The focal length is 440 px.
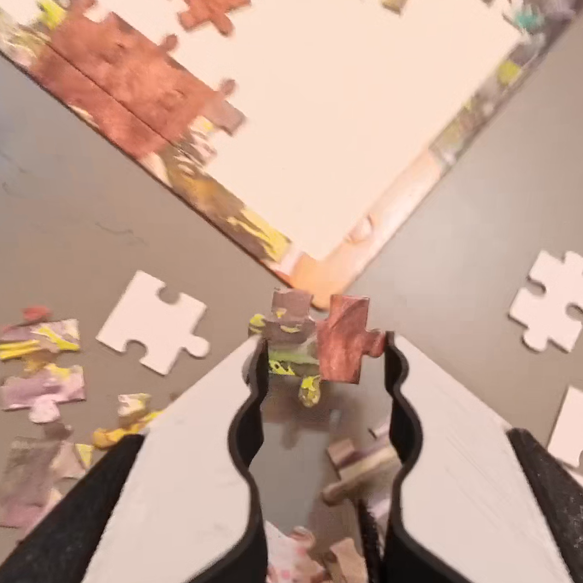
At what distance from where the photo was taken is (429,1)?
24.2 centimetres

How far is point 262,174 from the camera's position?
0.697ft

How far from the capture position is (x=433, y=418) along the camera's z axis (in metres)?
0.09

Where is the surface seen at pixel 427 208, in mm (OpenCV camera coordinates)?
(63, -35, 206)

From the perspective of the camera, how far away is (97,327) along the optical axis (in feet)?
0.63

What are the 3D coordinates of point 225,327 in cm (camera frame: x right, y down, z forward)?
(-2.7, 1.8, 19.0)

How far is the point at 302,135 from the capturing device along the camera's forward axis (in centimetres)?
21.9

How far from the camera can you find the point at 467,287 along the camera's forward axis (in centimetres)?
19.2

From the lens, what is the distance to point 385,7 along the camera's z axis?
9.48 inches

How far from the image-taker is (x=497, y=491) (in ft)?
0.23

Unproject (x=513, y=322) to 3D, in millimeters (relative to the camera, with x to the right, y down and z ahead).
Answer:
(99, 15, 186)

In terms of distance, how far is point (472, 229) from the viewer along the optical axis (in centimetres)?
20.2
